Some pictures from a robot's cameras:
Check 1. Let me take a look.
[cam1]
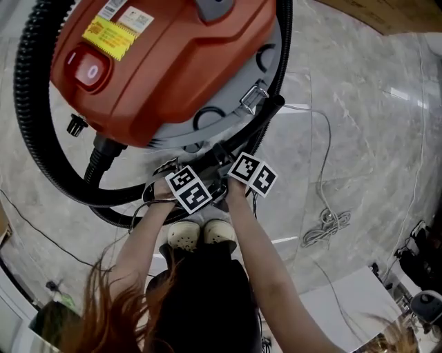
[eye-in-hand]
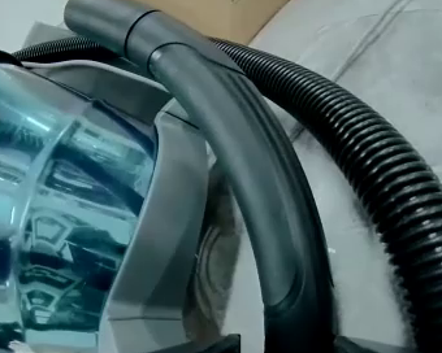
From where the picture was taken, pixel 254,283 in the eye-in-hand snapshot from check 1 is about 5.8 inches away.
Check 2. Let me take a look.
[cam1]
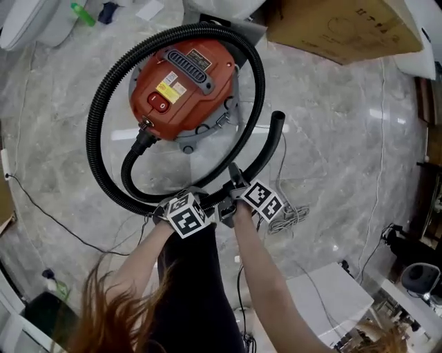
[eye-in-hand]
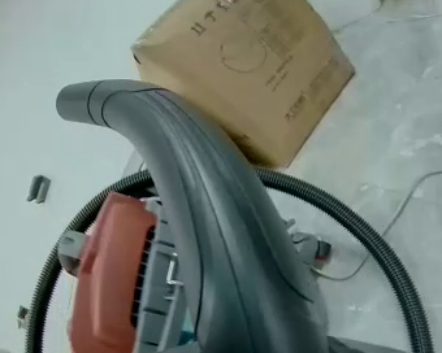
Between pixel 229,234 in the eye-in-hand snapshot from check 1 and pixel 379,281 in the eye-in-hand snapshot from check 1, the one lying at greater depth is pixel 229,234 in the eye-in-hand snapshot from check 1.
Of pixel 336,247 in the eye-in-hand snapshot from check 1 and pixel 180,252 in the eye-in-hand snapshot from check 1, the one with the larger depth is pixel 180,252 in the eye-in-hand snapshot from check 1.
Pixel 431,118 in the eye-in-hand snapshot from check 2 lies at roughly 12.9 inches from the camera.
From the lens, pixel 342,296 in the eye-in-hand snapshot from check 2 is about 11.4 inches away.
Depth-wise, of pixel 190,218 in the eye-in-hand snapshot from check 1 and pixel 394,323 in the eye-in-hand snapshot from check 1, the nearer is pixel 394,323 in the eye-in-hand snapshot from check 1.
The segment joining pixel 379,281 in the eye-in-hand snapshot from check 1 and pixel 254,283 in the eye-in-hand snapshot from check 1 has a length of 4.1 inches.
